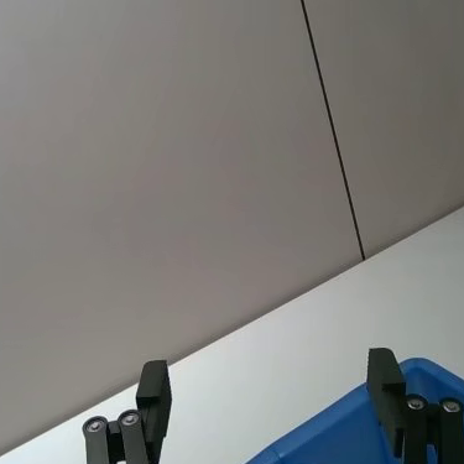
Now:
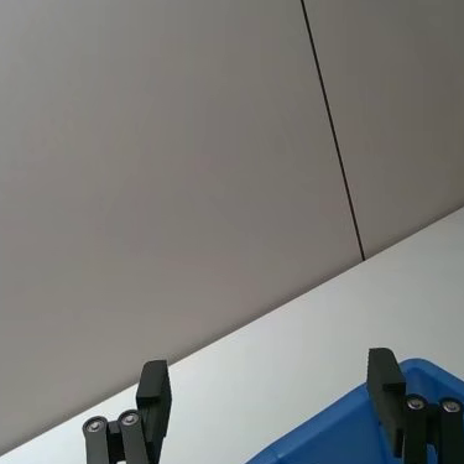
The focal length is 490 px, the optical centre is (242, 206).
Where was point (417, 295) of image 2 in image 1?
[418, 294]
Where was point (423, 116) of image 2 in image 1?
[424, 116]
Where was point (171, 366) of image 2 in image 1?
[171, 366]
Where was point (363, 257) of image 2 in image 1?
[363, 257]
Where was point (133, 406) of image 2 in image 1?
[133, 406]
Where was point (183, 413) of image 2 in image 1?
[184, 413]
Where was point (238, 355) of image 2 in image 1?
[238, 355]
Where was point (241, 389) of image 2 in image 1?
[242, 388]
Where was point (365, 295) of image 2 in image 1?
[366, 294]
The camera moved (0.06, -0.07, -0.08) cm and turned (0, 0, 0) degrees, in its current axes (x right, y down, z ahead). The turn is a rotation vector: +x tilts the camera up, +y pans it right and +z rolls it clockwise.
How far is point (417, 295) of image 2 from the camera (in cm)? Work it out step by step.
Match in image 1: (418, 294)
Lens distortion: small
With the camera's turn undone = (418, 294) rotated by (0, 0, 0) degrees = (418, 294)
Disparity in x = 418 - 417 = 1 px, too small to triangulate
Depth by eye: about 54.6 cm
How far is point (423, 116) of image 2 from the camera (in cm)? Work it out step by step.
Match in image 1: (424, 116)
Lens distortion: small
With the camera's turn undone = (424, 116) rotated by (0, 0, 0) degrees = (424, 116)
Disparity in x = 424 - 423 = 1 px, too small to triangulate
Depth by eye: about 66.6 cm
